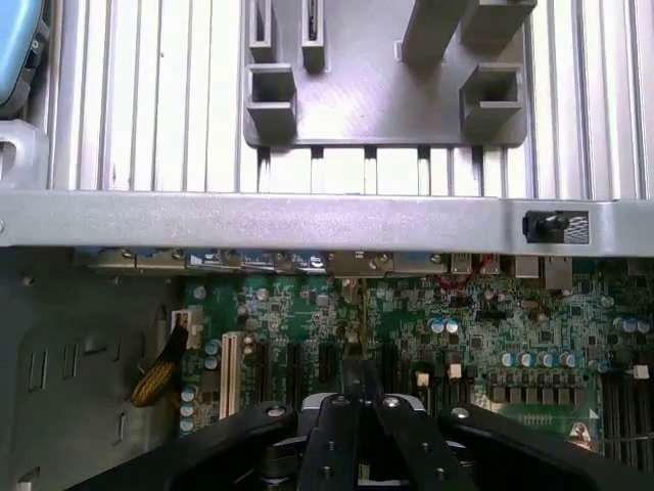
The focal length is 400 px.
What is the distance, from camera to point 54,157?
0.291 meters

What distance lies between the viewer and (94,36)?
11.78 inches

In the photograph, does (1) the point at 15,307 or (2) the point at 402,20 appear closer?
(1) the point at 15,307

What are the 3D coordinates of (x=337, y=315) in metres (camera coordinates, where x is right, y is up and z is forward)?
(0.008, -0.043, 0.266)

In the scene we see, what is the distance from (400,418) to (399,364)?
16.9cm

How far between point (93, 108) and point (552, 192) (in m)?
0.344

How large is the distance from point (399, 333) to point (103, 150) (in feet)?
0.812

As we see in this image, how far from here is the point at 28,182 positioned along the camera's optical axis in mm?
151

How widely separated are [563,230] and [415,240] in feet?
0.146

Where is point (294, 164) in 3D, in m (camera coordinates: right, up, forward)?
(-0.023, 0.063, 0.295)

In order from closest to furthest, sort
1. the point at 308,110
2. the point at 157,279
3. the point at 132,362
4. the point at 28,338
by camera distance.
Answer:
the point at 28,338, the point at 132,362, the point at 157,279, the point at 308,110

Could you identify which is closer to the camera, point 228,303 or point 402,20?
point 228,303

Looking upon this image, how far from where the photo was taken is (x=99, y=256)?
15.8cm

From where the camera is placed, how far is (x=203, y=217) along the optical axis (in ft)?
0.385

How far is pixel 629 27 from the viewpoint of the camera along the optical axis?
1.000ft

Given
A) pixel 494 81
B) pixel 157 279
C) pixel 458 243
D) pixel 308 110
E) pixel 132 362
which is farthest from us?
pixel 308 110

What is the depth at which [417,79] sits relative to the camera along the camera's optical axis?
0.968 feet

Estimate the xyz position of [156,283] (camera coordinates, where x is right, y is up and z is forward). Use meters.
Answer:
(-0.103, -0.020, 0.244)

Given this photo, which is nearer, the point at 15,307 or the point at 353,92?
the point at 15,307

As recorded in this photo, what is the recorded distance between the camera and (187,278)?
27.0 centimetres

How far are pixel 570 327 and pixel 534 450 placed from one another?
0.212m

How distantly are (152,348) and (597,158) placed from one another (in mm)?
336

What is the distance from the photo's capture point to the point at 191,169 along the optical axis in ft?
0.957
